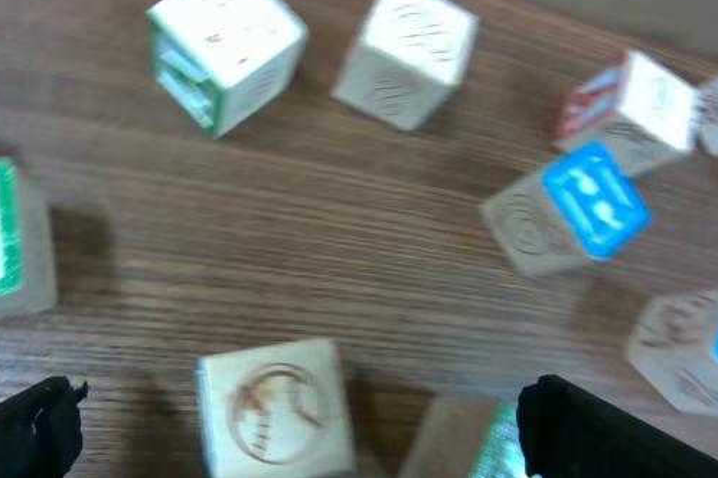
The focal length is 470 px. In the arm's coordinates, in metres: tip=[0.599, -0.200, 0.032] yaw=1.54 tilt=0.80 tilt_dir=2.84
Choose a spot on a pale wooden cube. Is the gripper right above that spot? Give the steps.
Pale wooden cube: at (402, 72)
Spot straight below the gripper: (292, 402)
Gap right in the image ≈ 0.033 m
Gap up in the image ≈ 0.094 m
Image right, in the arm's axes = (cos(yaw), sin(yaw)) = (cos(1.54), sin(1.54)) = (0.031, 1.000)
Image up, in the arm's axes = (-sin(yaw), cos(yaw)) = (-1.000, 0.031)
Move = gap right · image right + gap up · image up = 0.033 · (0.031, 1.000) + 0.094 · (-1.000, 0.031) = (-0.093, 0.036) m
Target = tip + move = (0.599, -0.200) + (-0.093, 0.036) = (0.506, -0.164) m
Length of the move = √((-0.093)² + 0.036²) = 0.100 m
Lined up (within 0.02 m)? 0.100 ≥ 0.02, so no
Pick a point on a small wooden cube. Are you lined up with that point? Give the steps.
Small wooden cube: at (630, 108)
Spot straight below the gripper: (292, 402)
Gap right in the image ≈ 0.117 m
Gap up in the image ≈ 0.095 m
Image right, in the arm's axes = (cos(yaw), sin(yaw)) = (cos(1.54), sin(1.54)) = (0.031, 1.000)
Image up, in the arm's axes = (-sin(yaw), cos(yaw)) = (-1.000, 0.031)
Move = gap right · image right + gap up · image up = 0.117 · (0.031, 1.000) + 0.095 · (-1.000, 0.031) = (-0.091, 0.120) m
Target = tip + move = (0.599, -0.200) + (-0.091, 0.120) = (0.508, -0.080) m
Length of the move = √((-0.091)² + 0.120²) = 0.151 m
Lined up (within 0.02 m)? 0.151 ≥ 0.02, so no
